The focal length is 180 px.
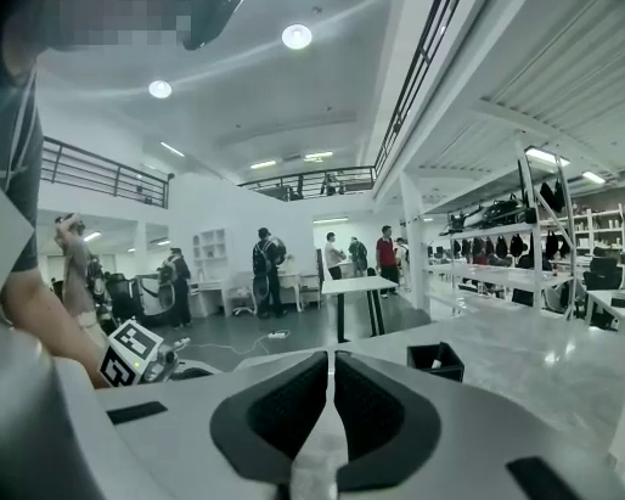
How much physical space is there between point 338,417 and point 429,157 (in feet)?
12.162

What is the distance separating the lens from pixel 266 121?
5528mm

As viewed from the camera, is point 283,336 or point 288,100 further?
point 288,100

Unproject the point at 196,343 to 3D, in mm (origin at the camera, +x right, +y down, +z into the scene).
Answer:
(-1779, 1370, 2365)

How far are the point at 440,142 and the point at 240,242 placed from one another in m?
4.283

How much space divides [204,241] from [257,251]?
5.131 feet

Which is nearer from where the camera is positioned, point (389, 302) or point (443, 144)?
point (443, 144)

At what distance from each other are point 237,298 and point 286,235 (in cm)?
172.6

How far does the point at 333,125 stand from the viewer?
599.8cm

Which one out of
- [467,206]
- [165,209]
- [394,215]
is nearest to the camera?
[467,206]

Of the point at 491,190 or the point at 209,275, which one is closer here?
the point at 491,190

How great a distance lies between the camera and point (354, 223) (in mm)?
6113

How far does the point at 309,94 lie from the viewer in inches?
175.80

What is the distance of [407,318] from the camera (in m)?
2.509

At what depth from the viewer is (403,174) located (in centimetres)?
278.3

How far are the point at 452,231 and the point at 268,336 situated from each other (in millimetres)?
2841

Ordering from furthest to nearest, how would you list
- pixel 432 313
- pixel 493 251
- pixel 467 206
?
pixel 432 313, pixel 467 206, pixel 493 251

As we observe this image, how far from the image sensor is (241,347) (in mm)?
2245

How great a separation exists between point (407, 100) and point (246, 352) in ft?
14.912

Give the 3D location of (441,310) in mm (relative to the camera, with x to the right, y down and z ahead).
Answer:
(2228, 1044, 2616)

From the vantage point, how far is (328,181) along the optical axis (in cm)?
568.9

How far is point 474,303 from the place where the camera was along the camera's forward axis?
163.1cm

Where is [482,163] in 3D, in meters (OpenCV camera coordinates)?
(3.279, -1.785, 2.579)
